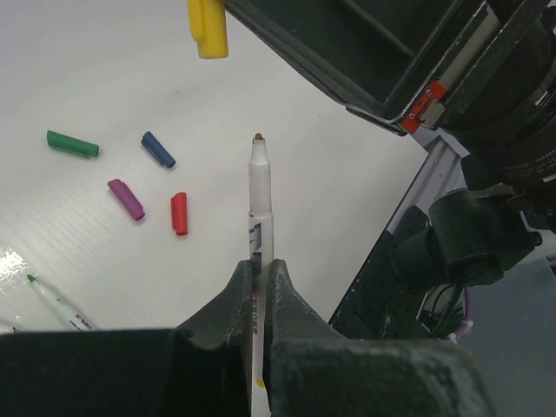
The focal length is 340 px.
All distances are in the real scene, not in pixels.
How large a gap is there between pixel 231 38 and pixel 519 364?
0.587 m

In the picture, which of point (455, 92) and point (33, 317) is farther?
point (33, 317)

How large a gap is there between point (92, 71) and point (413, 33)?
1.133 feet

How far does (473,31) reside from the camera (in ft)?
0.376

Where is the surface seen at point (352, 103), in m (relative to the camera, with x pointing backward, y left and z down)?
(-0.132, -0.027, -0.042)

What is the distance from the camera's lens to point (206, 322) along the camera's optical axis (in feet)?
0.267

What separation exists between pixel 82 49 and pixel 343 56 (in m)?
0.352

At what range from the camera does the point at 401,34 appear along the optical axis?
12.7 cm

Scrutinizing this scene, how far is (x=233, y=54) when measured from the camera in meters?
0.462

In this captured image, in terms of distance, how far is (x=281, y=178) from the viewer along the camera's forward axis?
0.404m

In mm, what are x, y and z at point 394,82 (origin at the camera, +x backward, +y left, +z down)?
(-125, -42, -48)

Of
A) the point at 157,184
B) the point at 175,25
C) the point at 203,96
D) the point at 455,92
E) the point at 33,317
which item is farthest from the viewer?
the point at 175,25

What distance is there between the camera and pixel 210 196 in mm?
349

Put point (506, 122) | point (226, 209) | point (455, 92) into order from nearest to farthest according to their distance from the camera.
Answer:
1. point (455, 92)
2. point (506, 122)
3. point (226, 209)

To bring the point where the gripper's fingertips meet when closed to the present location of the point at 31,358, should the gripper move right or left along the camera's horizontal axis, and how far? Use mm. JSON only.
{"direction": "left", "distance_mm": 16}

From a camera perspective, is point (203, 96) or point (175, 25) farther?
point (175, 25)

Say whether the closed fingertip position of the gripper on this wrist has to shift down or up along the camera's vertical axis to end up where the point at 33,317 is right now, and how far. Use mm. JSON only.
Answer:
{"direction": "down", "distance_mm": 51}

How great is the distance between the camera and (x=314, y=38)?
120 mm

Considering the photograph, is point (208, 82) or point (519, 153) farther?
point (208, 82)

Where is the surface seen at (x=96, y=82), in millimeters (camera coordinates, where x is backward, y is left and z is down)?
(-347, 193, -134)

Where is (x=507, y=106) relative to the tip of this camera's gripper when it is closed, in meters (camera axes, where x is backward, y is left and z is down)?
(0.000, -0.108, -0.071)

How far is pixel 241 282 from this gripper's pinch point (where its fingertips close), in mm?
35

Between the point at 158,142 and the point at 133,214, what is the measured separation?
82mm

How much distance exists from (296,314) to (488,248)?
27.2 cm

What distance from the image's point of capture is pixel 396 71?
0.409ft

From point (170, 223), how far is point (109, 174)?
72 millimetres

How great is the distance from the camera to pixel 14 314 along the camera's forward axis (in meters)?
0.235
